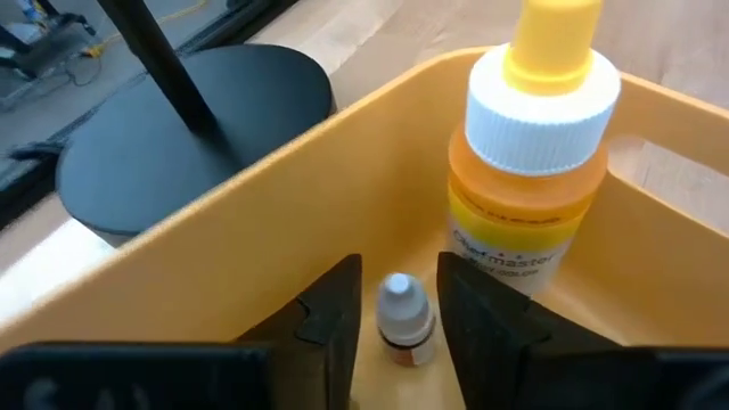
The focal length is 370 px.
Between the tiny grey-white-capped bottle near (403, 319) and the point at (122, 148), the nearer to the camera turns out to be the tiny grey-white-capped bottle near (403, 319).
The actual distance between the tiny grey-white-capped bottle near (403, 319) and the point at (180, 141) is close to 6.0 inches.
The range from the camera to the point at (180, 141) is 7.5 inches.
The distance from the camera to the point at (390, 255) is 5.5 inches.
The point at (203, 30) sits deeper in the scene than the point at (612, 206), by 6.9 inches.
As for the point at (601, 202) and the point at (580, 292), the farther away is the point at (580, 292).
